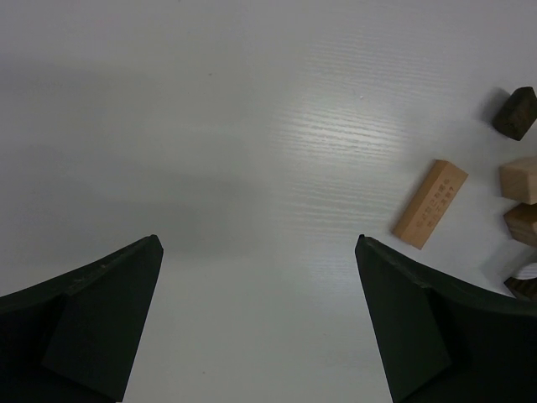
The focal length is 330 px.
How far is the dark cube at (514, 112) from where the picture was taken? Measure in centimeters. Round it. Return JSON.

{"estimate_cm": 26}

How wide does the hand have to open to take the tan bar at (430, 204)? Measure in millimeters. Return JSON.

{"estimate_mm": 29}

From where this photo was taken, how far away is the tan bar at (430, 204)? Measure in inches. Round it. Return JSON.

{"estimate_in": 11}

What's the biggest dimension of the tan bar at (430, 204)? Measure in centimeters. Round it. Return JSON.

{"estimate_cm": 8}

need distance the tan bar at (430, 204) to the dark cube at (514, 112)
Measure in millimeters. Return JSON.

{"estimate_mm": 97}

